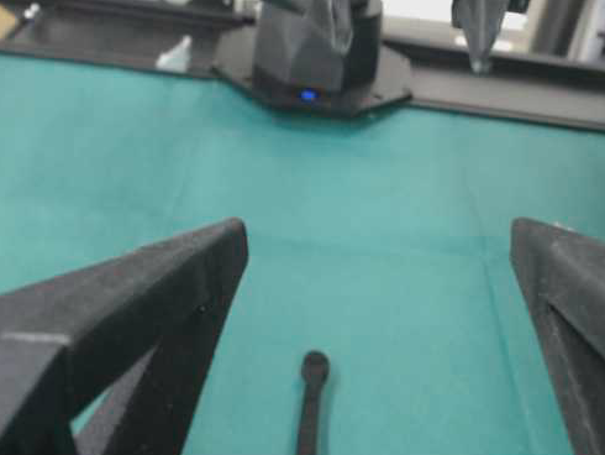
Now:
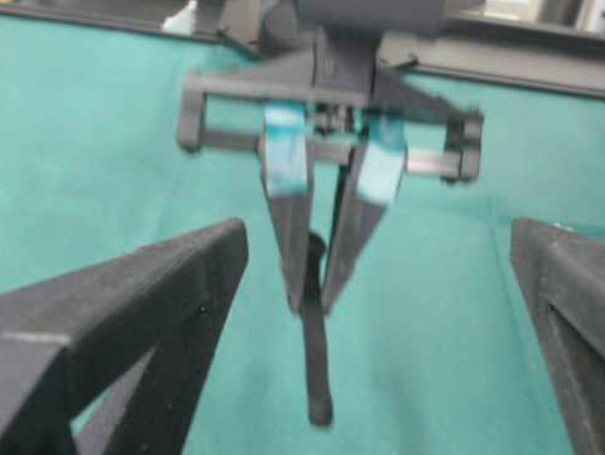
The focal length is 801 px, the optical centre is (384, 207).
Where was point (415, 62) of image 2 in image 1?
[409, 96]
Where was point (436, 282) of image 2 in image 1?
[430, 325]
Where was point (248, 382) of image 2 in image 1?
[241, 434]
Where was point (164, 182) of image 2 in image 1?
[158, 225]
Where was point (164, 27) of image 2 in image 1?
[159, 64]
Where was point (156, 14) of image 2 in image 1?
[150, 50]
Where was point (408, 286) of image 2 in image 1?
[401, 329]
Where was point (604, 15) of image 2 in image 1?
[600, 35]
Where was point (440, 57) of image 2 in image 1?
[433, 90]
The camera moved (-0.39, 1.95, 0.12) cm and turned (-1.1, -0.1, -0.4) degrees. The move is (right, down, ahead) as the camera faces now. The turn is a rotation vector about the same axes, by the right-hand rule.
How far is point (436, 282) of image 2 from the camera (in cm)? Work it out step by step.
Match in image 1: (430, 325)
Lens distortion: small
Corrected for the turn = (430, 325) rotated by (1.1, 0.1, 0.4) degrees = (431, 310)
Parallax in y = 310 - 282 = 28 px
Pixels from centre = 310 - 207 = 103 px
Depth = (focal length * move down - pixels from centre * move ahead) / parallax = (801 * 1.95 - 103 * 0.12) / 28 = (1561.95 - 12.36) / 28 = 1549.59 / 28 = 55.3 cm
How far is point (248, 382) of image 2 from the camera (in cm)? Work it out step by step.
Match in image 1: (241, 434)
Lens distortion: small
Corrected for the turn = (241, 434) rotated by (1.1, 0.1, 0.4) degrees = (242, 416)
Parallax in y = 416 - 382 = 34 px
Pixels from centre = 416 - 207 = 209 px
Depth = (focal length * move down - pixels from centre * move ahead) / parallax = (801 * 1.95 - 209 * 0.12) / 34 = (1561.95 - 25.08) / 34 = 1536.87 / 34 = 45.2 cm
